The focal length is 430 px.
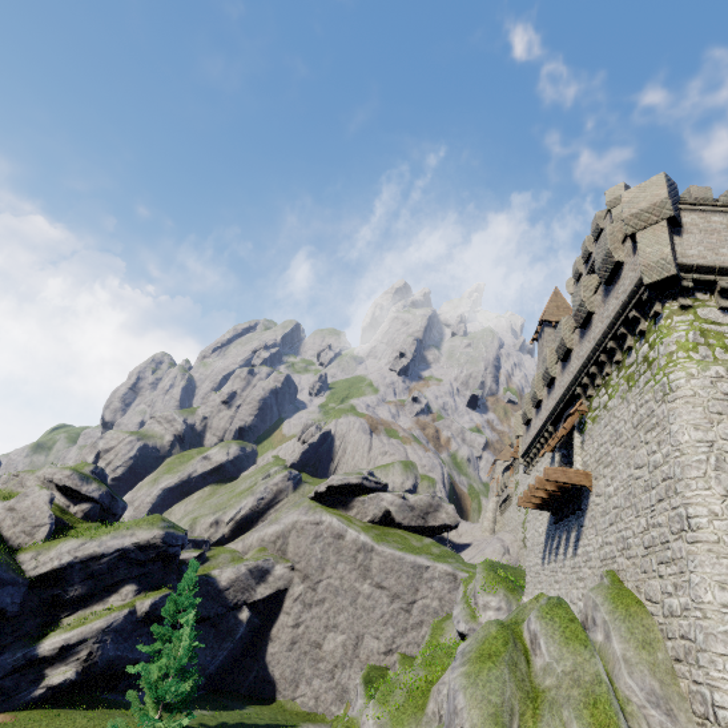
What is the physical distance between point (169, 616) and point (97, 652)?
630 cm

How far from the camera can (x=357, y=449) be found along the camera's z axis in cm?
7958

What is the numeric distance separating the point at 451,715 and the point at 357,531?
3913cm

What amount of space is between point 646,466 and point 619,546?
10.0ft

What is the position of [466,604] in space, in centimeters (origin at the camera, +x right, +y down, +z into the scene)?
(719, 1676, 2916)

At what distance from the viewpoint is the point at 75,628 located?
32.8 metres

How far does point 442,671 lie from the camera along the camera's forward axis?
21.8 m

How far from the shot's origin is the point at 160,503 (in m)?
70.5

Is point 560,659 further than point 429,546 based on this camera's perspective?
No

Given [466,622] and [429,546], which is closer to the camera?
[466,622]

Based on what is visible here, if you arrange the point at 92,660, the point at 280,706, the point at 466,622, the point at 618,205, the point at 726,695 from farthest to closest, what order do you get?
the point at 280,706, the point at 92,660, the point at 618,205, the point at 466,622, the point at 726,695

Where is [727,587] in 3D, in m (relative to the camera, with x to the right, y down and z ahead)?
(7.76, 4.78, 8.62)

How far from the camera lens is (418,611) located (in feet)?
131

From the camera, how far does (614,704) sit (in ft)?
26.4

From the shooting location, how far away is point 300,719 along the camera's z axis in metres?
38.8

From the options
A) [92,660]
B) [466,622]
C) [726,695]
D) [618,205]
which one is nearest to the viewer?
[726,695]

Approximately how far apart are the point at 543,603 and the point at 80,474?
46427 millimetres

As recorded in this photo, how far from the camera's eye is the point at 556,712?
8.35 meters

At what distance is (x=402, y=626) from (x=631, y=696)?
35.0m

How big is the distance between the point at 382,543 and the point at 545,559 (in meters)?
26.4

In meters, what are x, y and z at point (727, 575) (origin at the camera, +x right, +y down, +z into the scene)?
(7.84, 4.57, 8.71)

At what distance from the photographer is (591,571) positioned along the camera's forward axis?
15.3 meters

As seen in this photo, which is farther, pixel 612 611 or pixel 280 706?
pixel 280 706
